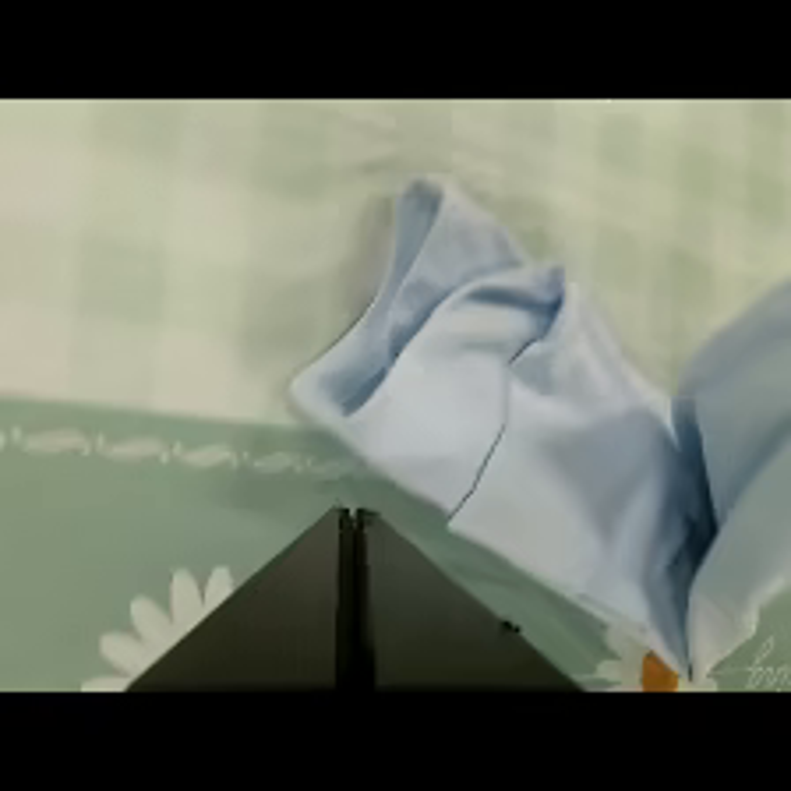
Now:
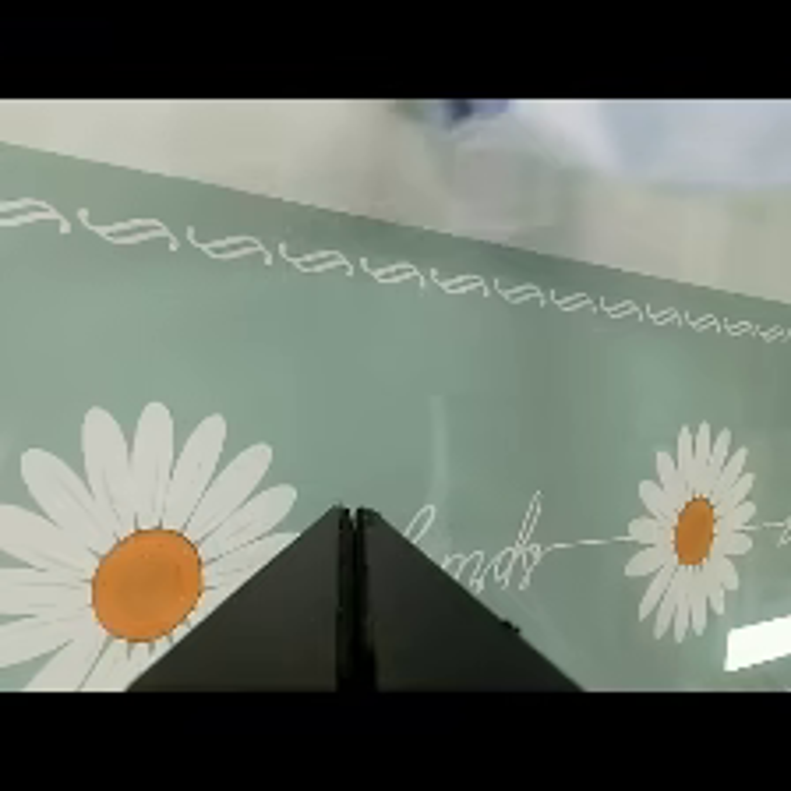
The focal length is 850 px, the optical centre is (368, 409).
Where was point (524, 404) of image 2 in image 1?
[501, 574]
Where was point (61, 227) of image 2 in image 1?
[163, 462]
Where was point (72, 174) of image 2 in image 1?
[172, 427]
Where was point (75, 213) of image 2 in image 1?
[173, 452]
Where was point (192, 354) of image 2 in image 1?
[246, 543]
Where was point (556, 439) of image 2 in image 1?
[529, 602]
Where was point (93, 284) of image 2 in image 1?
[182, 498]
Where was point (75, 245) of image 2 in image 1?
[172, 472]
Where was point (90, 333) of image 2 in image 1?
[178, 531]
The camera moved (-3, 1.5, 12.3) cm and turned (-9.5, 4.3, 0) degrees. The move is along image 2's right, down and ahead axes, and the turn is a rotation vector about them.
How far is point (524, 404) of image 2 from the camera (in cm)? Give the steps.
In image 1: (501, 574)
Lens distortion: small
Without the rotation = (501, 574) rotated by (9.5, -4.3, 0) degrees = (434, 430)
Parallax in x = 434 − 524 = -90 px
Pixels from centre = 434 − 368 = 66 px
Depth = (focal length × move right − pixels from centre × move ahead) / parallax = (850 × (-3) − 66 × 12.3) / (-90) = (-2550 − 811.8) / (-90) = -3361.8 / (-90) = 37.4 cm
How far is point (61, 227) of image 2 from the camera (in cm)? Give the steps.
In image 1: (163, 462)
Lens distortion: small
Without the rotation = (163, 462) rotated by (9.5, -4.3, 0) degrees = (93, 320)
Parallax in y = 320 − 227 = 93 px
Pixels from centre = 320 − 409 = -89 px
Depth = (focal length × move down − pixels from centre × move ahead) / parallax = (850 × 1.5 − (-89) × 12.3) / 93 = (1275 − (-1094.7)) / 93 = 2369.7 / 93 = 25.5 cm
